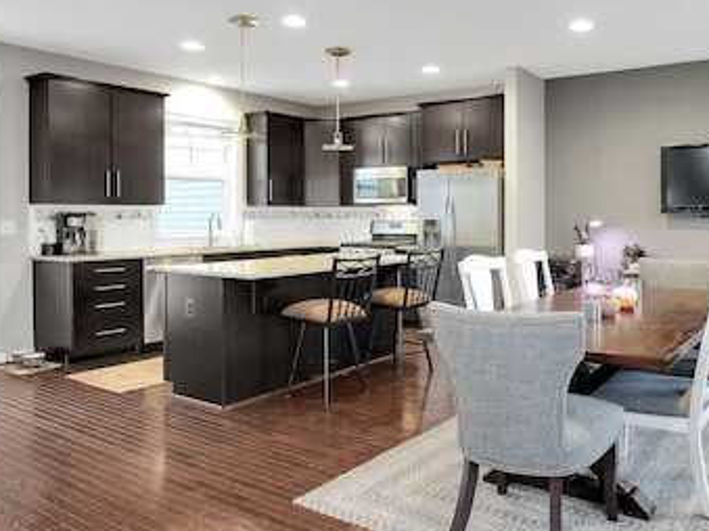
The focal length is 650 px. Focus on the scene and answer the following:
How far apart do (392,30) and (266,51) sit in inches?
50.5

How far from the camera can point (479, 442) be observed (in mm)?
2261

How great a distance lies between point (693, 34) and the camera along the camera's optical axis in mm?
4711

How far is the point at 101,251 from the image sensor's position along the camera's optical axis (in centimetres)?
623

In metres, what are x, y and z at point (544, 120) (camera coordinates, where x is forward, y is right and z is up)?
(6.57, 2.03, 1.55)

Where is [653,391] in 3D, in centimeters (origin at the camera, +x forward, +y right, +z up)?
(273, 132, -56)

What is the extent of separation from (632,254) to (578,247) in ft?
1.68

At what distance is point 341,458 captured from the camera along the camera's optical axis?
11.0 ft

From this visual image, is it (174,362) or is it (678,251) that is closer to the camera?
(174,362)

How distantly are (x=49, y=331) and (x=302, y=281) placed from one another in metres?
2.44

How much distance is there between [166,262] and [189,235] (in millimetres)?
986

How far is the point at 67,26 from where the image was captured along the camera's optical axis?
5.08m

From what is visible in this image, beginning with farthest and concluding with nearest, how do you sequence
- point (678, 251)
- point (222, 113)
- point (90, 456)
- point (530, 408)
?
point (222, 113) → point (678, 251) → point (90, 456) → point (530, 408)

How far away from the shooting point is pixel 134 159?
6298 mm

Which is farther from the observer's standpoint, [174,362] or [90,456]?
[174,362]

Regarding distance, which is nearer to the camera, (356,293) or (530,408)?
(530,408)

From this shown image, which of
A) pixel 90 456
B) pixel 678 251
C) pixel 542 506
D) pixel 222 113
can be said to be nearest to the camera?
pixel 542 506

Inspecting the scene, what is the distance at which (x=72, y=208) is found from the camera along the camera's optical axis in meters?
6.20

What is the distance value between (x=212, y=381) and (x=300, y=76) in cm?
357

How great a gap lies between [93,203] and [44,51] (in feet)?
4.51

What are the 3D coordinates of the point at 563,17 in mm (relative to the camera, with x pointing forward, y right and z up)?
(4429, 1521, 1802)

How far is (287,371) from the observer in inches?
186

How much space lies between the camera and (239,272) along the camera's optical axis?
4.18 m
